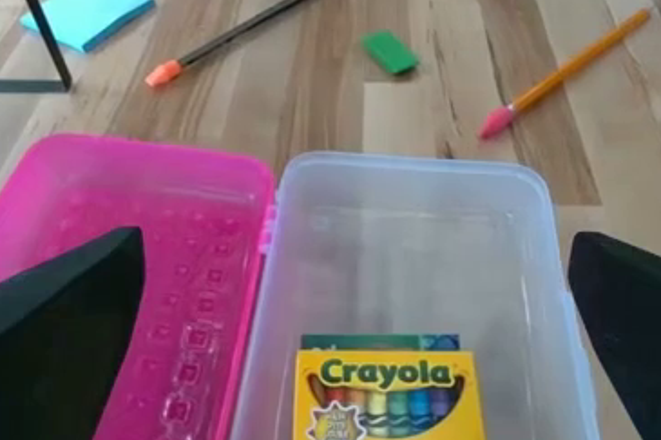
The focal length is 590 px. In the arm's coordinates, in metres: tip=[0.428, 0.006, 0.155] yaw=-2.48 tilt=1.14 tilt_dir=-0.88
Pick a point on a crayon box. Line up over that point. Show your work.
Crayon box: pixel (388, 406)
Where the gripper would land: below the image
Error right in the image: about 0.008 m
Error up in the image: about 0.024 m
Image right, in the arm's axes = (cos(yaw), sin(yaw)) = (cos(-2.48), sin(-2.48)) = (-0.789, -0.614)
Image up, in the arm's axes = (-sin(yaw), cos(yaw)) = (0.614, -0.789)
Move = error right * image right + error up * image up = 0.008 * (-0.789, -0.614) + 0.024 * (0.614, -0.789) = (0.008, -0.024) m
Goal = tip + move = (0.428, 0.006) + (0.008, -0.024) = (0.436, -0.018) m
Length of the move = sqrt(0.008^2 + (-0.024)^2) = 0.025 m
Already lined up (within 0.02 m)? 0.025 >= 0.02, so no
